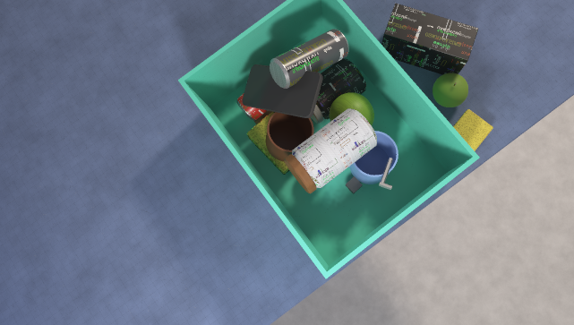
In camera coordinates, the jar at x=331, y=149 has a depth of 711 millimeters.
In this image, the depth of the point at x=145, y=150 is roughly 948 millimeters.
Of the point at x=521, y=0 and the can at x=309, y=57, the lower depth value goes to the can at x=309, y=57.
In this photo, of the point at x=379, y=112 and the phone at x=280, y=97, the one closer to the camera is the phone at x=280, y=97.
